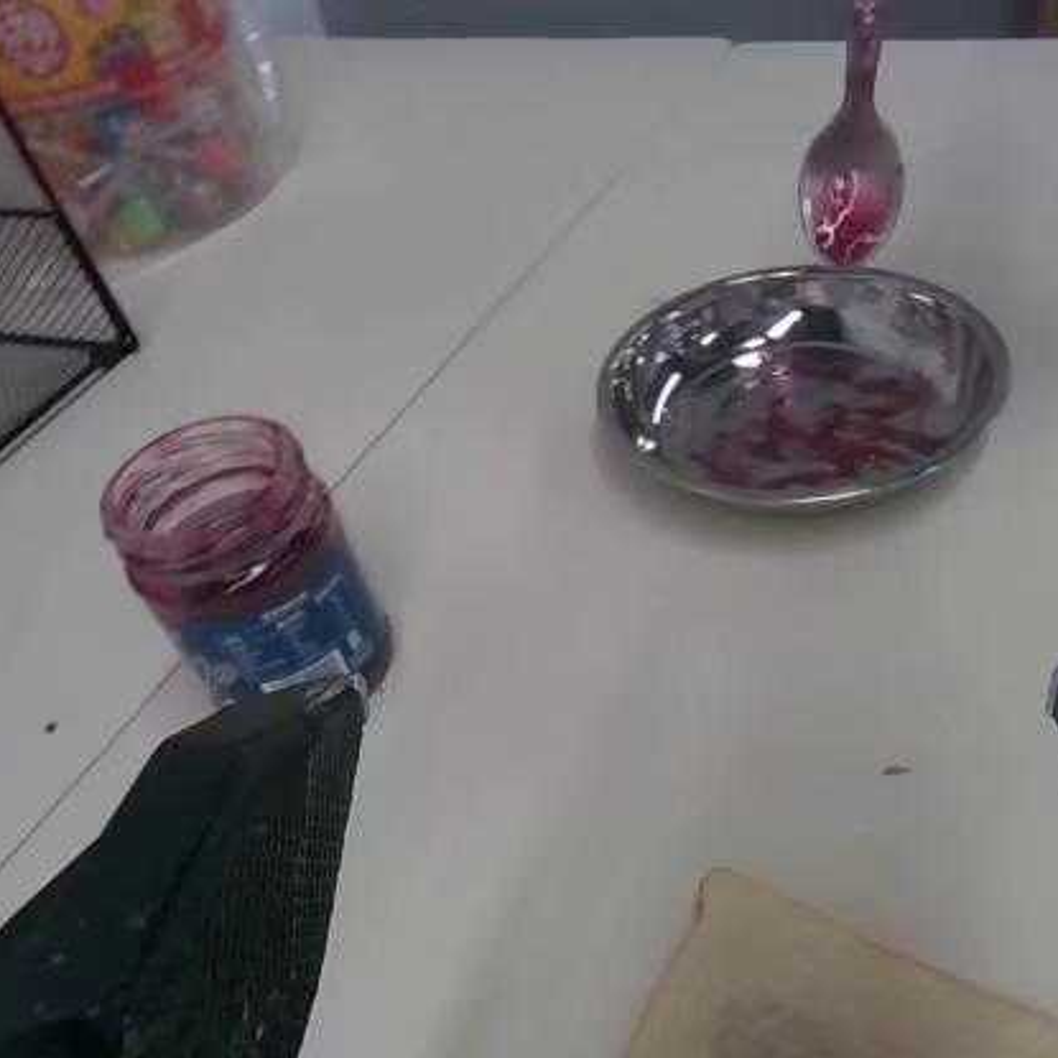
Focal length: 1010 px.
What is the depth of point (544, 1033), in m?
0.229
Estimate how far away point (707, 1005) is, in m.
0.217
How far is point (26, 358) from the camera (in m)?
0.484
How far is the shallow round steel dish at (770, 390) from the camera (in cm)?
34.2
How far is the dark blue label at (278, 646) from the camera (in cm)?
28.1
